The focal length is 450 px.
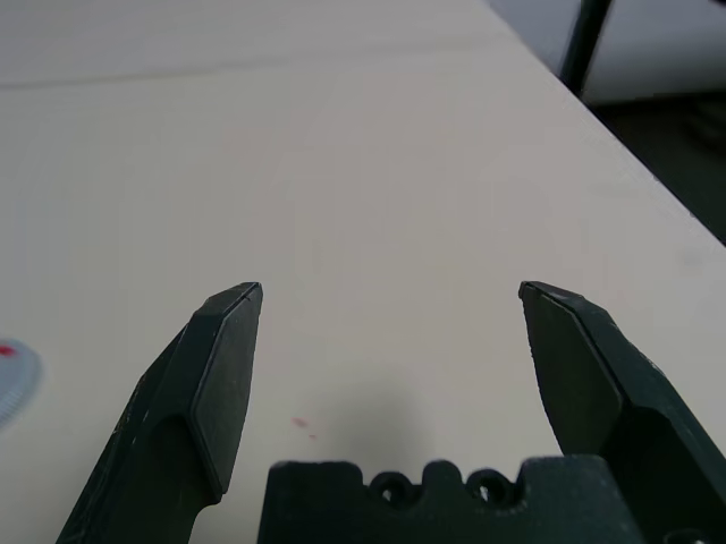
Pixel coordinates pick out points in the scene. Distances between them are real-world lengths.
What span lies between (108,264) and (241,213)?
7.5cm

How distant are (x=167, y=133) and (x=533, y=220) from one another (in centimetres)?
26.1

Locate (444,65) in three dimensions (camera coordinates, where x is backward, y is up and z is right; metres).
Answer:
(-0.377, 0.176, 0.075)

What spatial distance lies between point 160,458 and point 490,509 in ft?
0.169

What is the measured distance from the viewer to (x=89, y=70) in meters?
0.421

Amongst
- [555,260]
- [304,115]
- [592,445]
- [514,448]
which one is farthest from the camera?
[304,115]

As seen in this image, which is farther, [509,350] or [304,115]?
[304,115]

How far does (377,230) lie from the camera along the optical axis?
23.8 centimetres

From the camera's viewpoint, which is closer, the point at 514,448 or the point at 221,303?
the point at 221,303

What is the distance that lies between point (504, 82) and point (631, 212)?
165 millimetres

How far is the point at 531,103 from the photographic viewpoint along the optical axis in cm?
32.2

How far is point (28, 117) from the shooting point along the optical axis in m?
0.358

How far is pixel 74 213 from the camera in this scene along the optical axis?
0.877 feet

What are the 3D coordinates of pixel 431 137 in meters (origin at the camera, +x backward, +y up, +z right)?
(-0.296, 0.089, 0.050)

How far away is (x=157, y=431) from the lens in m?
0.072

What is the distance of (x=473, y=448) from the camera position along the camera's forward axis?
155 mm

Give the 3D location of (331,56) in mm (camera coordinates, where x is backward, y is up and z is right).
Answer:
(-409, 199, -22)

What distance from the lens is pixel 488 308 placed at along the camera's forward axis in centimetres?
19.6

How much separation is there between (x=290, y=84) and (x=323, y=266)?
0.215m

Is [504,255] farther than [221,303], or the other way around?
[504,255]

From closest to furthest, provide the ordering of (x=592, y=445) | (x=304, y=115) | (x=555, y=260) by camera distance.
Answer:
(x=592, y=445) → (x=555, y=260) → (x=304, y=115)

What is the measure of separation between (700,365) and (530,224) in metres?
0.096

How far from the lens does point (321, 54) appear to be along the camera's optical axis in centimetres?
41.1
